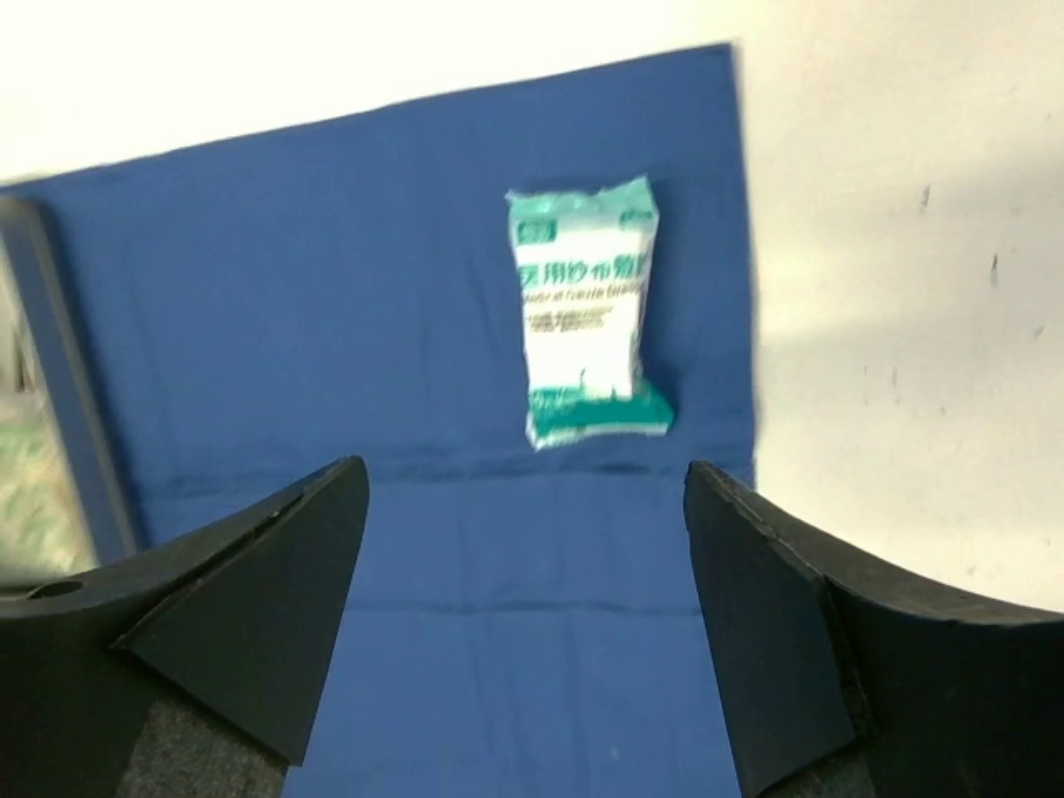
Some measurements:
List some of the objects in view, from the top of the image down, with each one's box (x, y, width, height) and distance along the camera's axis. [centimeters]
blue cloth: [18, 47, 737, 751]; 30.5 cm
white green gauze packet: [507, 176, 166, 273]; 24.5 cm

